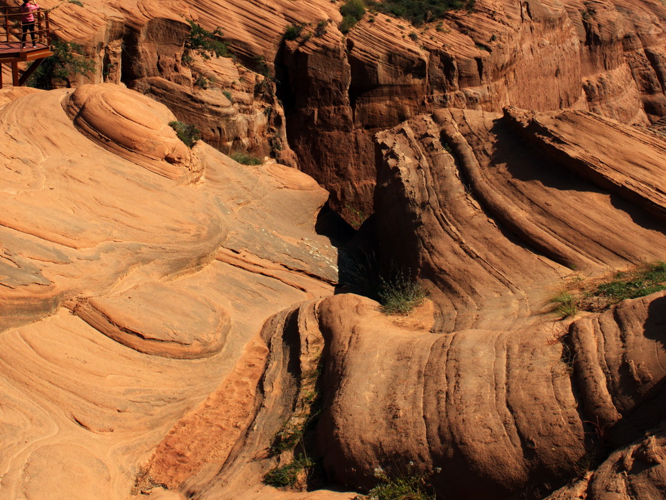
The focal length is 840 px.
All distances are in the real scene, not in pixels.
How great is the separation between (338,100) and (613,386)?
1937 centimetres

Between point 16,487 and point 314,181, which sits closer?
point 16,487

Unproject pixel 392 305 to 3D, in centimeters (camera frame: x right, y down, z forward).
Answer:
(76, 73, 1164)

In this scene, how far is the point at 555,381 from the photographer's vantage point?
7655mm

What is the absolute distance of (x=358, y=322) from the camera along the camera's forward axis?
10.3 metres

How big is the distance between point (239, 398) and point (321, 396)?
139 centimetres

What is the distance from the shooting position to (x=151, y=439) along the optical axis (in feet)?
30.1

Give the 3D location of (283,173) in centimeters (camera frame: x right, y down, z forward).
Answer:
(-123, -184, 2040)

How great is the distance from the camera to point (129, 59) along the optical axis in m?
23.4

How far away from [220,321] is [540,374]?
4.94 metres

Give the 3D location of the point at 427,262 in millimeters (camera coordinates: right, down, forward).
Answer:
(1328, 168, 12771)

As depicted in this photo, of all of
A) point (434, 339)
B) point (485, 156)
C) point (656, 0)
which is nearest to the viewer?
point (434, 339)

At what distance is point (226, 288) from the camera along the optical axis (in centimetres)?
1270

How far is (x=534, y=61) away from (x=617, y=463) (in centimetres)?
2746

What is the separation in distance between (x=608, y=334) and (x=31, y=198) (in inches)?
294

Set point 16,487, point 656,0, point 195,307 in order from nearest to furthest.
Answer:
point 16,487, point 195,307, point 656,0

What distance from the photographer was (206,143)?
20522 mm

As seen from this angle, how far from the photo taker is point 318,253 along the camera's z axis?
15547 millimetres

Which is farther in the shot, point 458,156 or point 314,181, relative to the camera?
point 314,181

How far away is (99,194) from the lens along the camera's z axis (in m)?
12.4

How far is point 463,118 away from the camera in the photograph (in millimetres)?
15392

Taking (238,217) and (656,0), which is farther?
(656,0)

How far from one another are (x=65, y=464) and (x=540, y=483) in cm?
437
